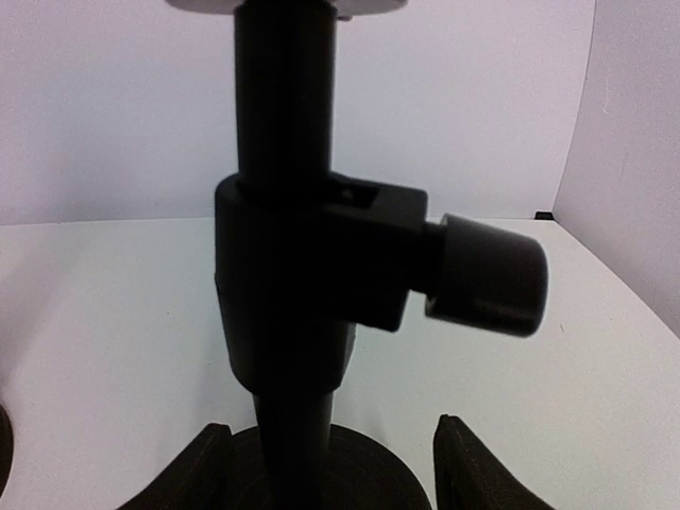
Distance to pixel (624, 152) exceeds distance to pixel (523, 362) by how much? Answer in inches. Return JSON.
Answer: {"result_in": 4.2}
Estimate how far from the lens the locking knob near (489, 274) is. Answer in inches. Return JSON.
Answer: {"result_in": 1.5}
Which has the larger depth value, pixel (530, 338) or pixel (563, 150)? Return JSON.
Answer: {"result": "pixel (563, 150)"}
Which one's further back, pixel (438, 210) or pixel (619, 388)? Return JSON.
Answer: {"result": "pixel (438, 210)"}
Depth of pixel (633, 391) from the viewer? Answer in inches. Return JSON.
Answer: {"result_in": 7.3}
